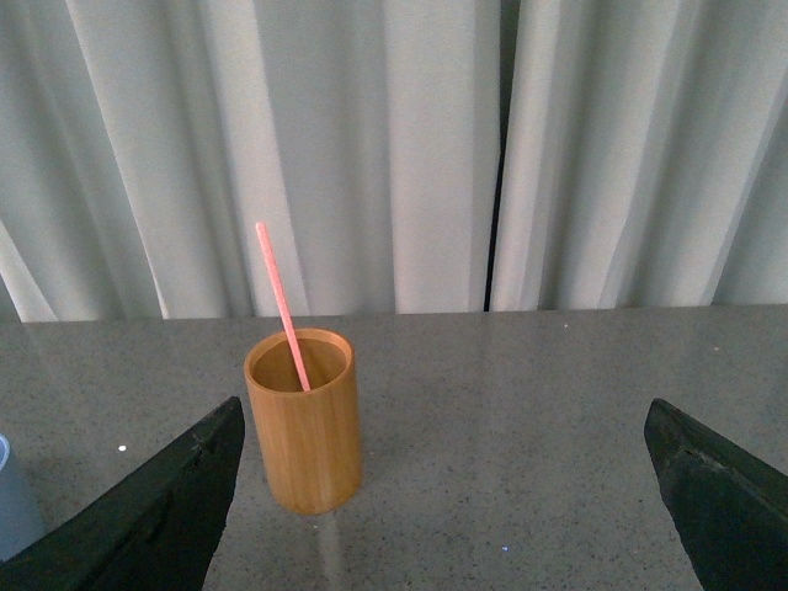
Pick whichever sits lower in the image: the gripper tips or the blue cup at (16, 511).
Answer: the blue cup at (16, 511)
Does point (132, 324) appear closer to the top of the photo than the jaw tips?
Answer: yes
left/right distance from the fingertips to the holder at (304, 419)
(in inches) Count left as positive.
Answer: 2.8
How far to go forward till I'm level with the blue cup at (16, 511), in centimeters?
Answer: 14.2
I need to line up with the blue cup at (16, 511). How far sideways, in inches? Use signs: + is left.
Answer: 10.6
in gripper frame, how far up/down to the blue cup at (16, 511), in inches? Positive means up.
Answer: -8.8
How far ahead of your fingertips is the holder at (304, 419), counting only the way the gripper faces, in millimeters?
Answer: 177
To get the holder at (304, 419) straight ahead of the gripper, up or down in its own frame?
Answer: down
